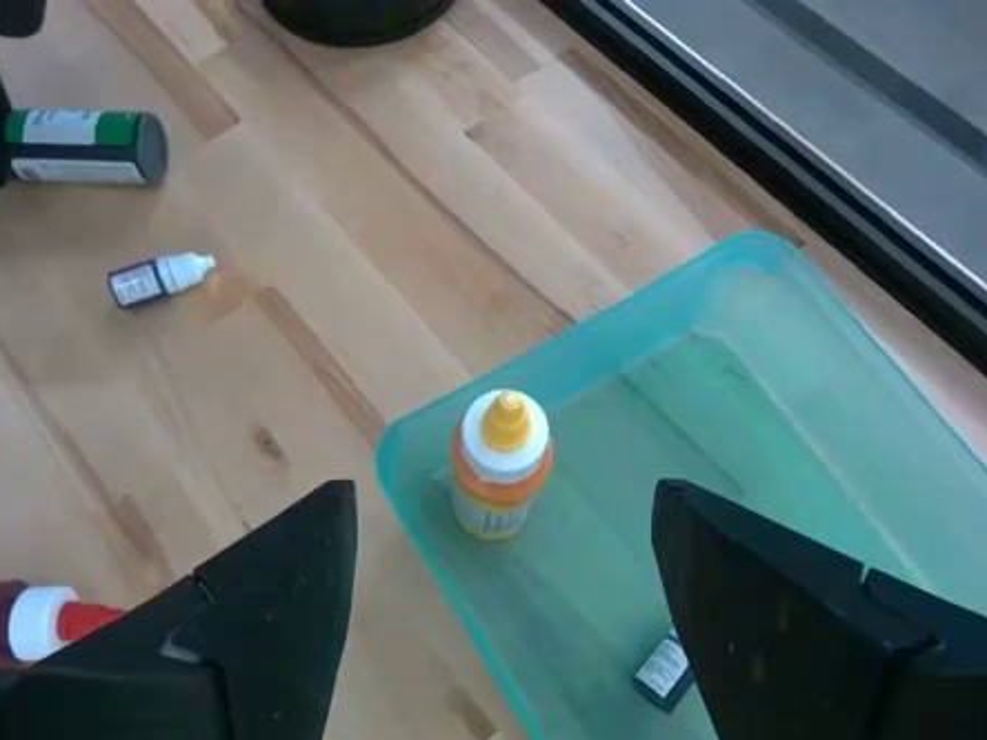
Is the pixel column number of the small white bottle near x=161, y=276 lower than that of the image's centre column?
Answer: Yes
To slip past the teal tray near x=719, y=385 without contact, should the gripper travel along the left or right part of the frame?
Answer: Left
